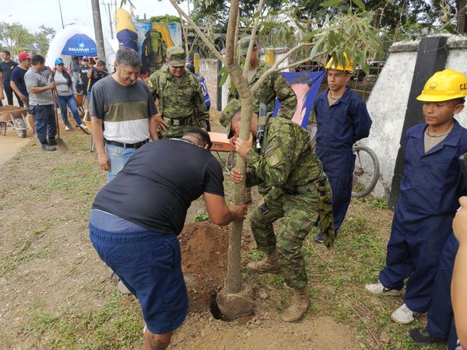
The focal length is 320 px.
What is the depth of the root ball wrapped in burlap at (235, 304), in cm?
259.2
